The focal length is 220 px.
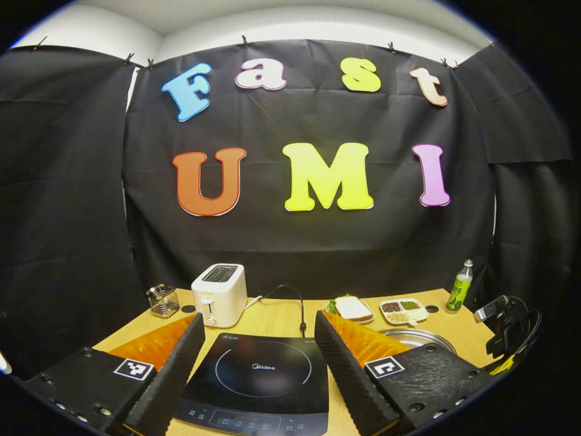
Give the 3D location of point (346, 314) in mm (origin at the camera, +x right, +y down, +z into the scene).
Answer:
(172, 314, 567)

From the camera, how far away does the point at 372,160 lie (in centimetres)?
77.7

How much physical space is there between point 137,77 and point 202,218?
0.967 metres

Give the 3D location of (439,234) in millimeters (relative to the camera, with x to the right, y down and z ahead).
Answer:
(645, 72, 778)

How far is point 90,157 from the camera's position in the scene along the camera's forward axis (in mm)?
547

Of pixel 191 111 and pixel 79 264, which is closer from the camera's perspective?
pixel 79 264

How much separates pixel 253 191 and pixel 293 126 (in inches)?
12.87

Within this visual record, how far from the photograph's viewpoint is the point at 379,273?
2.637 ft

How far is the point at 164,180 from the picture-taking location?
30.12 inches

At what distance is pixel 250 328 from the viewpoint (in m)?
0.539

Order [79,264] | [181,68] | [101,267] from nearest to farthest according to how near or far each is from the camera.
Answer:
[79,264], [101,267], [181,68]

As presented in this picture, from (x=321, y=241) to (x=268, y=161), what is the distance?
0.385 m

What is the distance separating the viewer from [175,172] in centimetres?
77.5

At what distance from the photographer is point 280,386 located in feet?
0.922

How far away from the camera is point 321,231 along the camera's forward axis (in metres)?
0.797

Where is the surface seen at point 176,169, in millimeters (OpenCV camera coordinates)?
(-451, -228, 775)

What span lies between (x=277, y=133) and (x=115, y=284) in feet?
3.132

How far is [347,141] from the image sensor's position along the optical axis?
30.45 inches

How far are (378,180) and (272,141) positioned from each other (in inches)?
17.18

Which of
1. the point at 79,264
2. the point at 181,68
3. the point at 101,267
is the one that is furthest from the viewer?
the point at 181,68

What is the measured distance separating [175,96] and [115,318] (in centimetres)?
115.6

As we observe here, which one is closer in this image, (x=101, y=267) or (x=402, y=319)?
(x=402, y=319)
